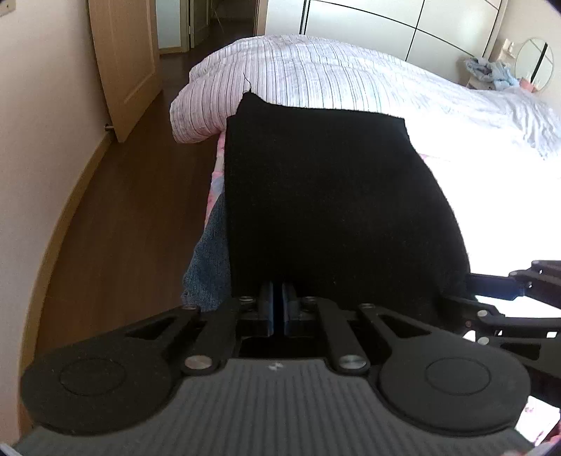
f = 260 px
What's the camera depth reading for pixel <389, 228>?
around 7.4 inches
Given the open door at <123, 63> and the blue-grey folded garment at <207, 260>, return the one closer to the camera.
the blue-grey folded garment
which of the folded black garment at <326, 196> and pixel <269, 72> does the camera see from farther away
pixel <269, 72>
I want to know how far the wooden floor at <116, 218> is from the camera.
around 38.9 inches
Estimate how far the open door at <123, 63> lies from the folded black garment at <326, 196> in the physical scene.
around 59.6 inches
